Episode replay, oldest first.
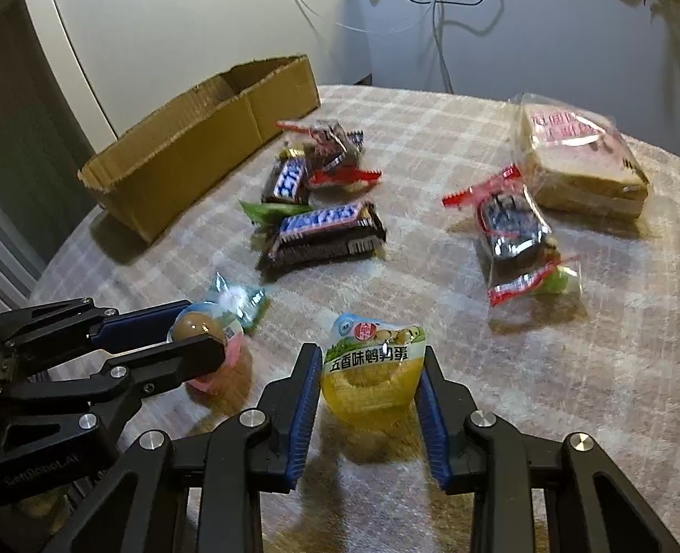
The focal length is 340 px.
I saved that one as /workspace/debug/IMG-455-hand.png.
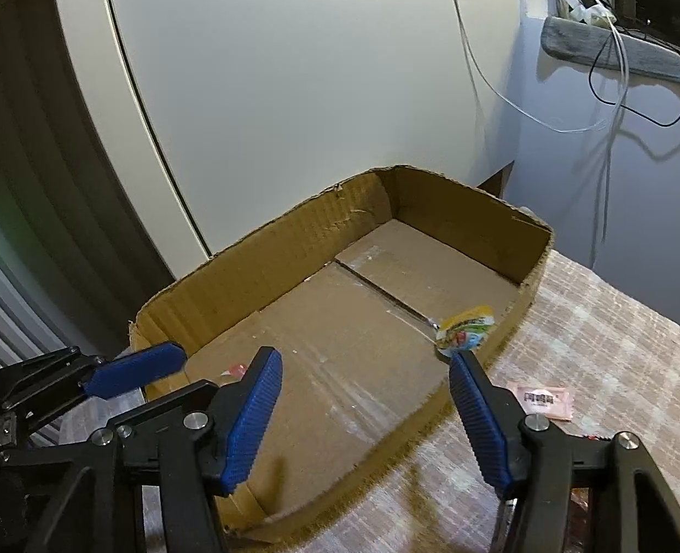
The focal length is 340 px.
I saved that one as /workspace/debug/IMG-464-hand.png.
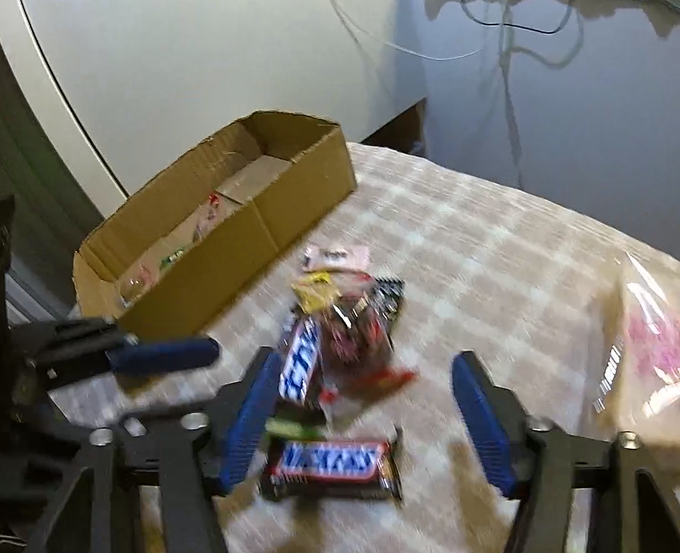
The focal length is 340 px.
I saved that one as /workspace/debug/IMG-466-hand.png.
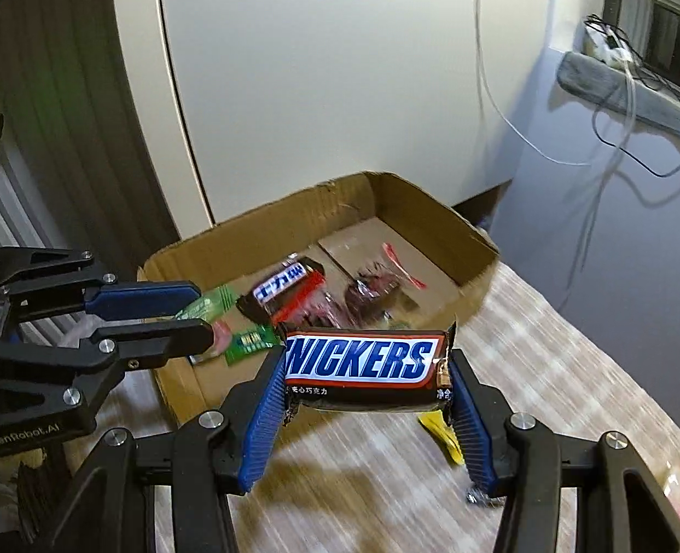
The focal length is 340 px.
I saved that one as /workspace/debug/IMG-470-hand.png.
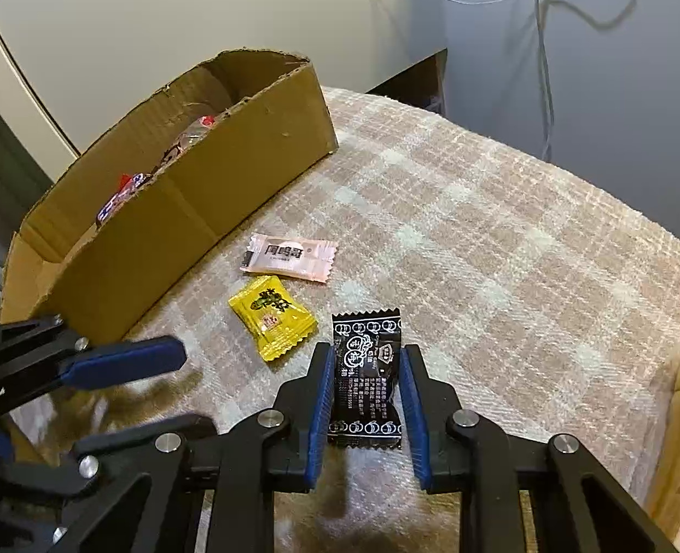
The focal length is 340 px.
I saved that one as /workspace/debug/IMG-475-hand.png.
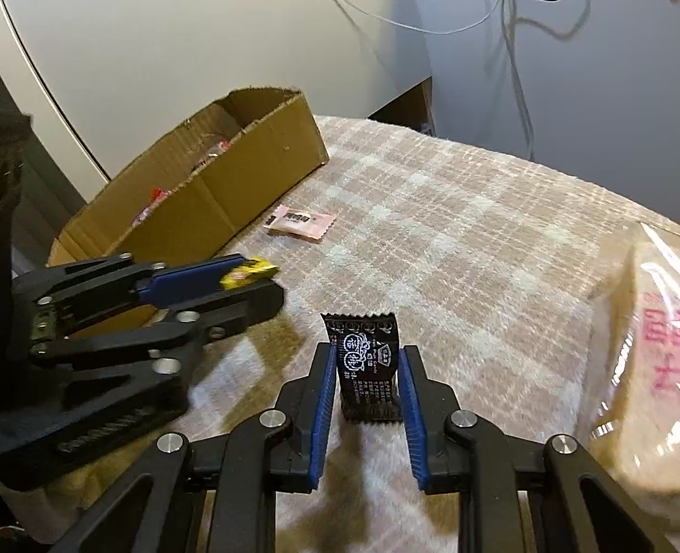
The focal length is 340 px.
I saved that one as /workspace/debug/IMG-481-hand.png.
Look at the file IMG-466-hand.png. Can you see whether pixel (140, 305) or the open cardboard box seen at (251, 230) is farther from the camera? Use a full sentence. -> Between pixel (140, 305) and the open cardboard box seen at (251, 230), the one lying at greater depth is the open cardboard box seen at (251, 230).
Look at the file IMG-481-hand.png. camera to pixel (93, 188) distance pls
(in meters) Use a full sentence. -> The distance between the lens and pixel (93, 188) is 0.329m.
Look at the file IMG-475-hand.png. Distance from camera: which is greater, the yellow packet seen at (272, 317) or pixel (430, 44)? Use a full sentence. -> Comparing how far the yellow packet seen at (272, 317) and pixel (430, 44) are from the camera, the farther is pixel (430, 44).
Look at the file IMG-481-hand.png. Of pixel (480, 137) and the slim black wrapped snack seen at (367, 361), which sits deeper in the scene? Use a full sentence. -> Comparing the slim black wrapped snack seen at (367, 361) and pixel (480, 137), the more distant object is pixel (480, 137).
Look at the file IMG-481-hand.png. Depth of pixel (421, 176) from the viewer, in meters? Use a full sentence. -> In camera coordinates, pixel (421, 176) has a depth of 0.217m.
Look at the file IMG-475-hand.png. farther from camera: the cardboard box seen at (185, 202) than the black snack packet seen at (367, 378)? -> Yes.
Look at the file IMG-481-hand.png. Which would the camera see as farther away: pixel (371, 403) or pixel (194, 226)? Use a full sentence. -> Of the two, pixel (371, 403) and pixel (194, 226), the farther is pixel (194, 226).
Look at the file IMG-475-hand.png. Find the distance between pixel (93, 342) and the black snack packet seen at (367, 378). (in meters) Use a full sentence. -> The actual distance between pixel (93, 342) and the black snack packet seen at (367, 378) is close to 0.157m.
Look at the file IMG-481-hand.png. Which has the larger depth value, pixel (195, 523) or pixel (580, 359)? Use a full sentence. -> Comparing how far pixel (195, 523) and pixel (580, 359) are from the camera, the farther is pixel (580, 359).
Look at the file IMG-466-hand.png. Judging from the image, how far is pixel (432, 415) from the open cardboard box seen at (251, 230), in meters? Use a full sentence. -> The straight-line distance between pixel (432, 415) and the open cardboard box seen at (251, 230) is 0.171m.
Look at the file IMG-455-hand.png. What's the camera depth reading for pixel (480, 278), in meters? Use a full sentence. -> The distance from the camera to pixel (480, 278) is 0.165m.
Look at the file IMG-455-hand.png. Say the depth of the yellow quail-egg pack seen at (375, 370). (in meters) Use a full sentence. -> Looking through the camera, the yellow quail-egg pack seen at (375, 370) is about 0.111m away.
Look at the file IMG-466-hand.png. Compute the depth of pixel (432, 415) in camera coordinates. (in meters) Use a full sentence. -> The picture puts pixel (432, 415) at a depth of 0.164m.
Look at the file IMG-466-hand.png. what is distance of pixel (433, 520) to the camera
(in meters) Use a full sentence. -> From the look of it, pixel (433, 520) is 0.128m from the camera.
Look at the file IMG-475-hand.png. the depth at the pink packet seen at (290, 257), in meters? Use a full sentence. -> Seen from the camera, the pink packet seen at (290, 257) lies at a depth of 0.164m.
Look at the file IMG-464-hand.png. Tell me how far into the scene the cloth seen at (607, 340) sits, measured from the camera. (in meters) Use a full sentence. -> The cloth seen at (607, 340) sits 0.188m from the camera.
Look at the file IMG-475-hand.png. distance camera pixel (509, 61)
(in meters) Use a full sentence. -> Pixel (509, 61) appears at a camera distance of 0.452m.
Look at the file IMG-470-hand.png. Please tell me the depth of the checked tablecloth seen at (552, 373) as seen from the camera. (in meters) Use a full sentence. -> The picture puts the checked tablecloth seen at (552, 373) at a depth of 0.232m.
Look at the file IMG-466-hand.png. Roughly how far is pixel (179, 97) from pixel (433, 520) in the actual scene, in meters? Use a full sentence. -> Pixel (179, 97) and pixel (433, 520) sit about 0.480m from each other.
